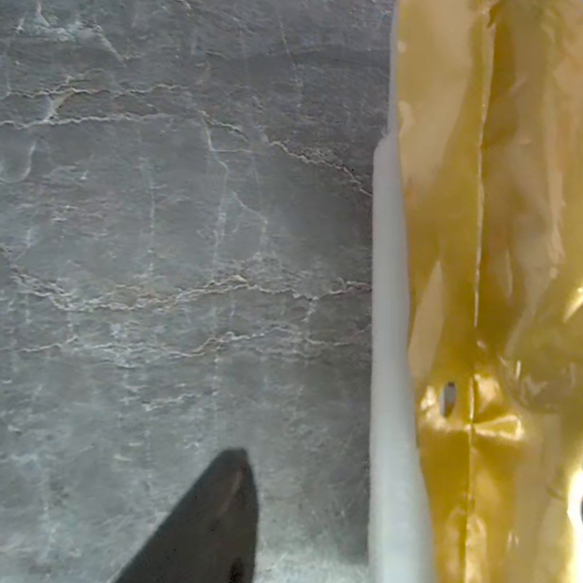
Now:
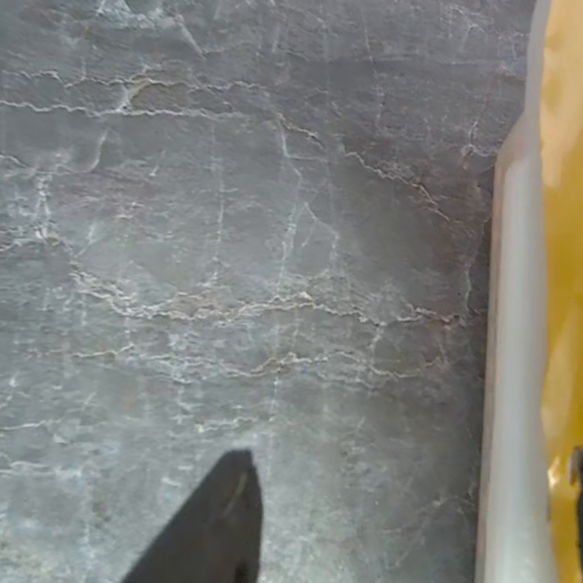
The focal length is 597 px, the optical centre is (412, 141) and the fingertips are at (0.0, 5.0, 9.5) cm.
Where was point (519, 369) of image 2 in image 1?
[389, 321]
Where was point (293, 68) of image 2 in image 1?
[213, 67]
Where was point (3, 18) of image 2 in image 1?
out of view
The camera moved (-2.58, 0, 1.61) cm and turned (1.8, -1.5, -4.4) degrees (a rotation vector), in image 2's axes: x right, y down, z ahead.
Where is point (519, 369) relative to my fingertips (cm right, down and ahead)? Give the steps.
In image 1: (389, 321)
Lens distortion: small
Corrected for the turn = (389, 321) rotated by (-1.8, 1.5, 4.4) degrees = (390, 340)
Parallax in x = 390 - 519 = -129 px
Pixels from centre = 390 - 412 = -22 px
Depth = (focal length · move right - pixels from centre · move ahead) / parallax = (597 · (-2.58) - (-22) · 1.61) / (-129) = (-1540.26 - (-35.42)) / (-129) = -1504.84 / (-129) = 11.7 cm
Right of the camera ≈ 2.1 cm
Down from the camera ≈ 4.2 cm
From the fingertips = (right, down, depth) - fingertips = (2.1, 4.2, 11.7) - (0.0, 5.0, 9.5) = (2.1, -0.8, 2.2) cm
Is that point where the fingertips would close? no
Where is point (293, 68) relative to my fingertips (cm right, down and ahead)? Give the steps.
In image 1: (213, 67)
Lens distortion: small
Corrected for the turn = (213, 67) rotated by (-1.8, 1.5, 4.4) degrees = (236, 72)
Parallax in x = 236 - 293 = -57 px
Pixels from centre = 236 - 412 = -176 px
Depth = (focal length · move right - pixels from centre · move ahead) / parallax = (597 · (-2.58) - (-176) · 1.61) / (-57) = (-1540.26 - (-283.36)) / (-57) = -1256.9 / (-57) = 22.1 cm
Right of the camera ≈ -4.4 cm
Down from the camera ≈ -2.5 cm
From the fingertips = (right, down, depth) - fingertips = (-4.4, -2.5, 22.1) - (0.0, 5.0, 9.5) = (-4.4, -7.5, 12.6) cm
Is that point where the fingertips would close? no
